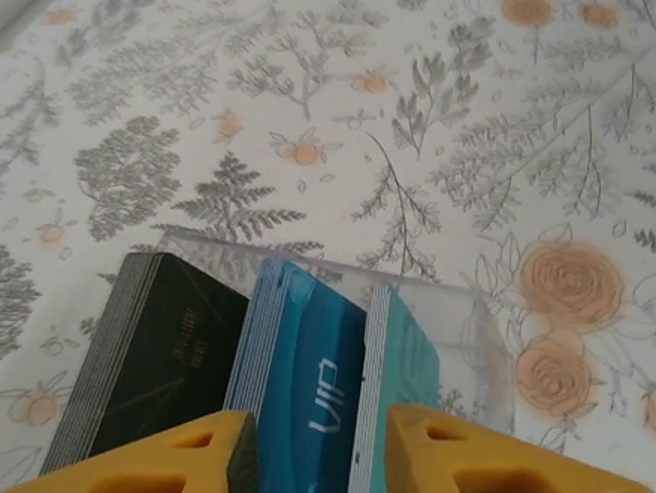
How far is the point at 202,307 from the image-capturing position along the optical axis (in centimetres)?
17.0

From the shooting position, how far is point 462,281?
0.788 feet

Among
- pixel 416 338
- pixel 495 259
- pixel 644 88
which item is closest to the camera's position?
pixel 416 338

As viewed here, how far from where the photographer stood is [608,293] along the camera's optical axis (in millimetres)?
235

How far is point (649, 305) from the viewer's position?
0.23m

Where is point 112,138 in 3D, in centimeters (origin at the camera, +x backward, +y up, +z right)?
(-29.3, 5.5, -10.9)

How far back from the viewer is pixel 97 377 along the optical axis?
147 millimetres

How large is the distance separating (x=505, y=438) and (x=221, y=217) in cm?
20.0

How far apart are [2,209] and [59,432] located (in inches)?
6.67

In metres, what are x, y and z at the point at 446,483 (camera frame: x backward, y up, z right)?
(-0.069, -0.027, 0.013)

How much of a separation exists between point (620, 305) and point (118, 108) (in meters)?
0.25

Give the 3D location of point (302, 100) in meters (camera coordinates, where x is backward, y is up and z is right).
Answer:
(-0.300, 0.075, -0.013)

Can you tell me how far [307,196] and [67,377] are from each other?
0.12m

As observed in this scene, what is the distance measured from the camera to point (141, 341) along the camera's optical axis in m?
0.15

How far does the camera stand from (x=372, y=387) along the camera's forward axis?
161 millimetres

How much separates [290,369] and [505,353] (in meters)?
0.10

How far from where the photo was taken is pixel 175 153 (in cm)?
28.5

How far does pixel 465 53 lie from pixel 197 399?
23.7 centimetres

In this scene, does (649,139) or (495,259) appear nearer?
(495,259)

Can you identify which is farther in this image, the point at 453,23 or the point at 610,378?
the point at 453,23

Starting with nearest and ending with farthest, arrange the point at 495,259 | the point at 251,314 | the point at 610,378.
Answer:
the point at 251,314
the point at 610,378
the point at 495,259

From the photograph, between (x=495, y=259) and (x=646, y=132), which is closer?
(x=495, y=259)

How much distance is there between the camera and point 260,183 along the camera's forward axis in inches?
10.73
